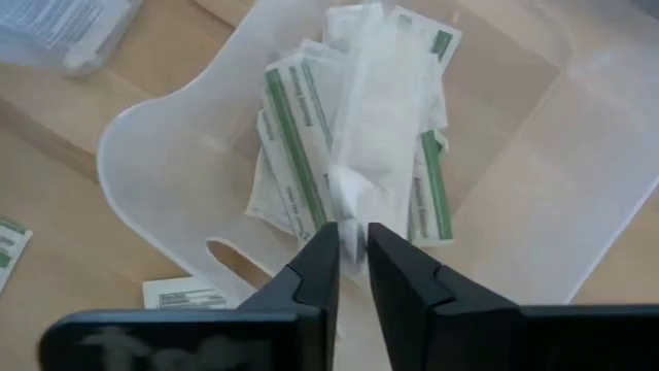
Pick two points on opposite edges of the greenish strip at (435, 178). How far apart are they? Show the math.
Physical size ≈ 5.1 cm
Edge pixels: (427, 132), (447, 239)
Size in the image = √((447 - 427)² + (239 - 132)²) = 109 px
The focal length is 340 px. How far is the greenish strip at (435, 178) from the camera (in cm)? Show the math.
Depth = focal length · physical size / size in the image = 340 · 5.1 / 109 = 15.9 cm
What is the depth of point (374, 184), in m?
0.145
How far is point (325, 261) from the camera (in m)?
0.077
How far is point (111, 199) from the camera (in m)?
0.094
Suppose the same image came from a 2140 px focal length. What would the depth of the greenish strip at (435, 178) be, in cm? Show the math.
Depth = focal length · physical size / size in the image = 2140 · 5.1 / 109 = 100.1 cm
